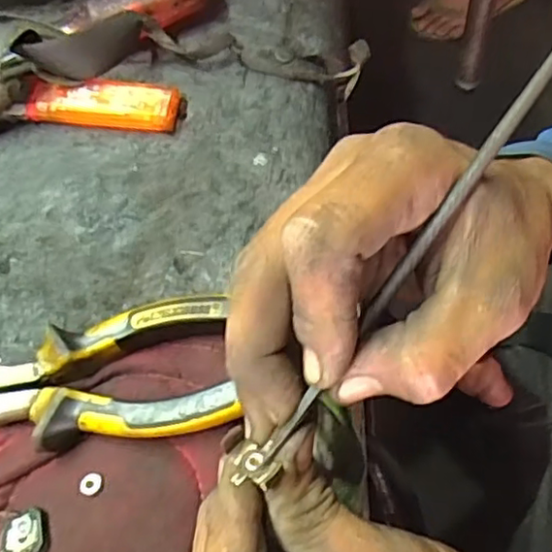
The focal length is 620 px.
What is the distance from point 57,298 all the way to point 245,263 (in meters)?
0.13

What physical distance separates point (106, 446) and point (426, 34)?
51.25 inches

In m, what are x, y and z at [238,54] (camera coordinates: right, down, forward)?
(-0.018, -0.113, 0.315)

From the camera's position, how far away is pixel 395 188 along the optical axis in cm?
17.4

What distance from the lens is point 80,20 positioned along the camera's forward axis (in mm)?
311

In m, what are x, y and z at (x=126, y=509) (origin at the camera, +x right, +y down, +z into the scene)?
(-0.053, 0.086, 0.253)

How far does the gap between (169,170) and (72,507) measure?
0.485 ft

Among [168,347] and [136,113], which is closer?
[168,347]

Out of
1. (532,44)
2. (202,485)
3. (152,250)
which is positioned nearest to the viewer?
(202,485)

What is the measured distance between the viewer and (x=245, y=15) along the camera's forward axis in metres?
0.33

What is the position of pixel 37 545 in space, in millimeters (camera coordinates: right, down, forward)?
(-81, 94, 248)

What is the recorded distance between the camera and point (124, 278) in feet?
0.97

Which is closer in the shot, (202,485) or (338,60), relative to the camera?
(202,485)

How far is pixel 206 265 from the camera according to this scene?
11.45 inches

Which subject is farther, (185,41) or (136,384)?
(185,41)

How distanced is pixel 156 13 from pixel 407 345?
0.22 m

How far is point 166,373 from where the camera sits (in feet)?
0.90

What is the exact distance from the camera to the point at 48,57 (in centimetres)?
30.0

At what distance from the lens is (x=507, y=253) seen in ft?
0.62

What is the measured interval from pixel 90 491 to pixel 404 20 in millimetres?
1677

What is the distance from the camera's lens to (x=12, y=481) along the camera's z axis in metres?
0.27

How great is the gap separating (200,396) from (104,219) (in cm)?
10.6

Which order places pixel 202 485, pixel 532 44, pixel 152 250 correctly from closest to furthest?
pixel 202 485 < pixel 152 250 < pixel 532 44
